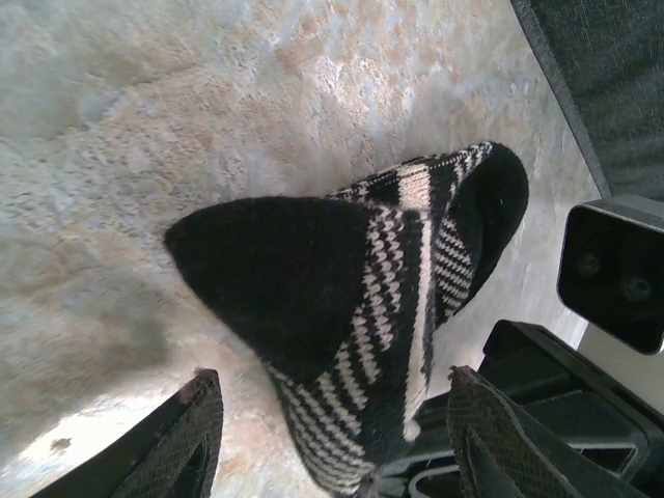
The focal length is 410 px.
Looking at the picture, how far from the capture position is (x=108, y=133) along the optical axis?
0.082 meters

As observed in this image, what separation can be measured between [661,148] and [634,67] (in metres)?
0.092

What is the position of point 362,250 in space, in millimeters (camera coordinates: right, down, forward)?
(7, 0, 84)

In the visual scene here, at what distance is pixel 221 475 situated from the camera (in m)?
0.123

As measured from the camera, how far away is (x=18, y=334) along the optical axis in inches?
3.10

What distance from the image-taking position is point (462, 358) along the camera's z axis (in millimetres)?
227

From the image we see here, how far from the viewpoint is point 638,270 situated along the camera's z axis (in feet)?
0.421

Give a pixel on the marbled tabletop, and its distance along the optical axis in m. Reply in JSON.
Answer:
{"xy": [156, 126], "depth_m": 0.088}

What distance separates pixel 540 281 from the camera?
0.954 feet

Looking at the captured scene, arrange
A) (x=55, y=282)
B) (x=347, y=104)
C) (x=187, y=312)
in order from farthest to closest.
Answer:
(x=347, y=104)
(x=187, y=312)
(x=55, y=282)

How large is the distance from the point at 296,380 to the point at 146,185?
0.056m

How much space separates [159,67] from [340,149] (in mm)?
58

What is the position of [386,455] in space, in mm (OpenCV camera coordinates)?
(14, 53, 104)

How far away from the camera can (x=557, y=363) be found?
145 mm

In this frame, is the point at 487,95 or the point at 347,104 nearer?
the point at 347,104

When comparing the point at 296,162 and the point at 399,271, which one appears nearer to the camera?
the point at 399,271

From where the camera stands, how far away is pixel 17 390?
3.18 inches
